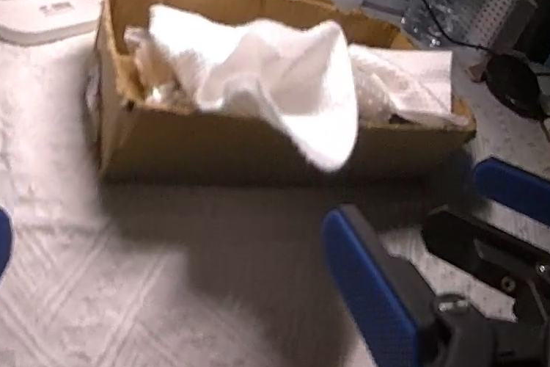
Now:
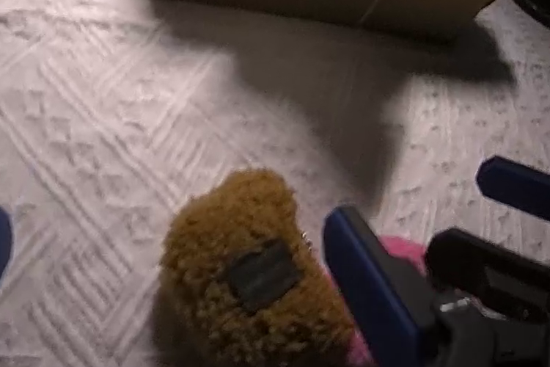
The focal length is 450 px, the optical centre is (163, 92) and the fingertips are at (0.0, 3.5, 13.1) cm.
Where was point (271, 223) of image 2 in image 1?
out of view
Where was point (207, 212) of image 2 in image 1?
out of view
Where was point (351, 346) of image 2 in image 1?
out of view
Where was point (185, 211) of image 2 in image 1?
out of view
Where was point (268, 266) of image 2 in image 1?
out of view
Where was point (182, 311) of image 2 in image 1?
out of view
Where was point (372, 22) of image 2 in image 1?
[340, 178]
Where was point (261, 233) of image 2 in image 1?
out of view
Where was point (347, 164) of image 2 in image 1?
[298, 366]
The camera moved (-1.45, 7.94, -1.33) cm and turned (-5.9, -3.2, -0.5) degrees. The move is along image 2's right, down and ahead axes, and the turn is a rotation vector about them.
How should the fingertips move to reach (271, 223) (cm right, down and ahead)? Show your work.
Same point in image 1: out of view, so can't triangulate
Depth ≈ 13.5 cm
Right of the camera ≈ 3.4 cm
Down from the camera ≈ 4.1 cm
Offset = (right, down, depth) − fingertips = (3.4, 4.1, 13.5) − (0.0, 3.5, 13.1) = (3.4, 0.6, 0.4) cm
Between the fingers? maybe
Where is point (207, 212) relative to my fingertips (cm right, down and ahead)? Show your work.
Same point in image 1: out of view, so can't triangulate
Depth ≈ 13.5 cm
Right of the camera = (x − centre x) × depth / focal length = (207 − 163) × 13.5 / 450 = 1.3 cm
Down from the camera = (y − centre y) × depth / focal length = (212 − 92) × 13.5 / 450 = 3.6 cm
Offset = (right, down, depth) − fingertips = (1.3, 3.6, 13.5) − (0.0, 3.5, 13.1) = (1.3, 0.1, 0.4) cm
Between the fingers? yes
